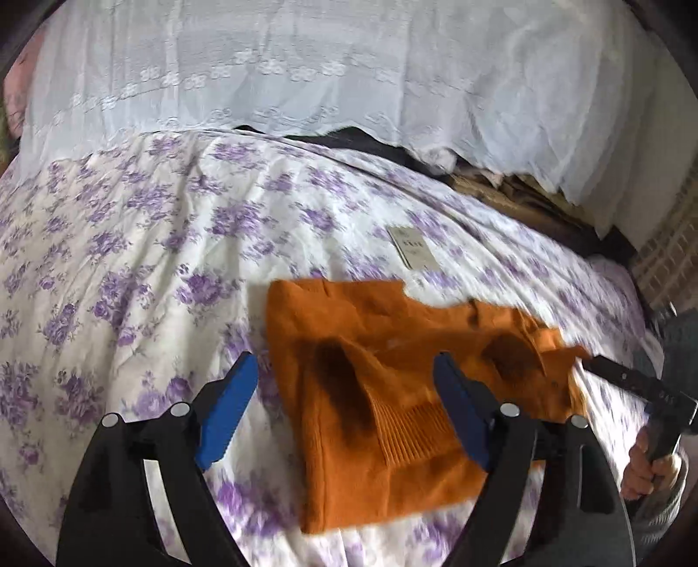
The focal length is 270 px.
(1) Pixel column 483, row 444 closer than pixel column 430, row 155? Return JSON.
Solution: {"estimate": true}
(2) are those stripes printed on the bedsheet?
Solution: no, they're flowers
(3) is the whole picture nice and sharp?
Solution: no, it's a bit soft and blurry, especially toward the edges.
(4) Compute the norm of the vector from pixel column 403, row 252 to the orange knitted garment located at column 384, row 393. Use cm. Return JSON.
Solution: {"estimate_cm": 22.4}
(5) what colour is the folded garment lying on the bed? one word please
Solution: orange
(6) What's the z-distance of the orange knitted garment located at column 384, row 393 from the camera in cm? Return JSON.
Solution: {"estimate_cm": 13.7}
